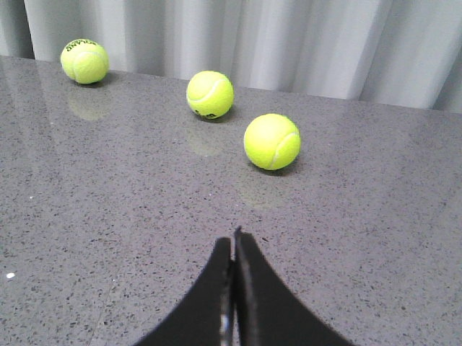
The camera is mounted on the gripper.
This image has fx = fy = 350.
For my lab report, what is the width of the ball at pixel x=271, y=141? 6.6 cm
